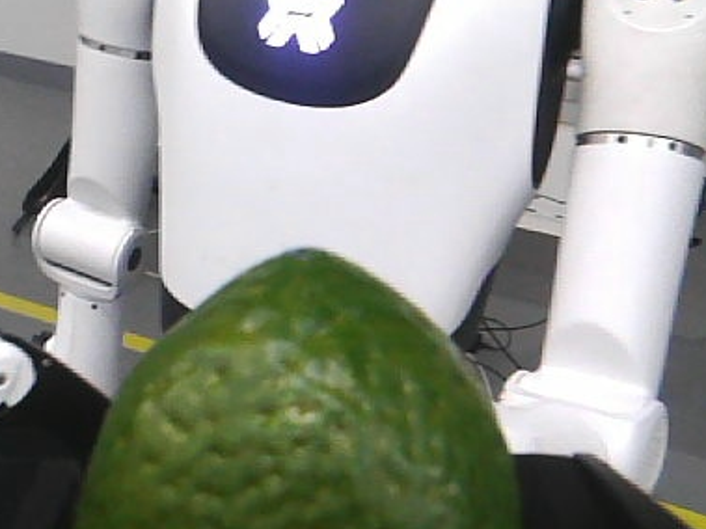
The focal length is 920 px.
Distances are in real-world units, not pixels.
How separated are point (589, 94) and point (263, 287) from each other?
1.789 ft

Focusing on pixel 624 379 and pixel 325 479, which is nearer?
pixel 325 479

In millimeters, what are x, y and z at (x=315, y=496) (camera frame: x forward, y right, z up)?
(89, -4, -22)

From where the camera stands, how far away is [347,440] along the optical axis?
0.091 metres

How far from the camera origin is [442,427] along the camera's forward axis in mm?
96

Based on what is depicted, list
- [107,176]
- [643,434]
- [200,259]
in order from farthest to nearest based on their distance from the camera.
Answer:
[107,176] > [200,259] > [643,434]

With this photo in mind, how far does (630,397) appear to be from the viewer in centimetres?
60.7

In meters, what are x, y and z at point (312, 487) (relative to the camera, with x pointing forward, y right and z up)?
(0.089, -0.004, -0.022)

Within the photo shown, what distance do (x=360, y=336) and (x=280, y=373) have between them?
1.0cm

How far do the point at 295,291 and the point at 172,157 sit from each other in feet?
2.005

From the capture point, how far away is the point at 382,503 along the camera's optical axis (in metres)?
0.090

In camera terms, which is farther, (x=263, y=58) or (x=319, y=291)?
(x=263, y=58)

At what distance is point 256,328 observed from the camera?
97 mm

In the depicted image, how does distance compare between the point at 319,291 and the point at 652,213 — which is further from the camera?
the point at 652,213

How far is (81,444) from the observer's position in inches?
17.56

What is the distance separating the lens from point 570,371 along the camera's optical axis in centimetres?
62.7

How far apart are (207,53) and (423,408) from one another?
0.575 metres

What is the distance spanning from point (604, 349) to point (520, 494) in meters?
0.531

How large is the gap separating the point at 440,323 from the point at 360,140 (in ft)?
0.519

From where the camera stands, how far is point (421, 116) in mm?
610

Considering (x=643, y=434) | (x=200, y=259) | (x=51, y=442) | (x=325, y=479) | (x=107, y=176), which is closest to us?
(x=325, y=479)

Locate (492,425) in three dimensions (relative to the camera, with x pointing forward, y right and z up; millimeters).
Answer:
(105, 16, -18)

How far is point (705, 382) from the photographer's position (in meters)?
2.412
